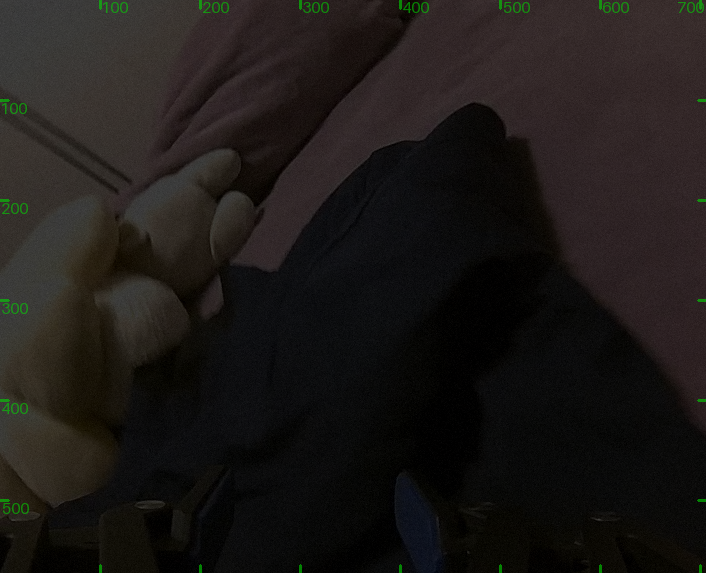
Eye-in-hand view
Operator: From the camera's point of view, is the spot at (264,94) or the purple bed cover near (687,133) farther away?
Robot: the spot at (264,94)
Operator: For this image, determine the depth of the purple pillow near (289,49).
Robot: about 68.3 cm
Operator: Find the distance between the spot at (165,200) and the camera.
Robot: about 70.1 cm
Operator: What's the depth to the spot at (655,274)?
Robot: about 20.4 cm
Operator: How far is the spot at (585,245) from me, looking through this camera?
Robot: about 24.4 cm
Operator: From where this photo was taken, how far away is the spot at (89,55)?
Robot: about 181.3 cm
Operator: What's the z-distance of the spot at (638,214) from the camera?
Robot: about 22.7 cm
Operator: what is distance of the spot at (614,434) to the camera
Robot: about 14.4 cm
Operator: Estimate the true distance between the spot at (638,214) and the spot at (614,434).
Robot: about 12.2 cm
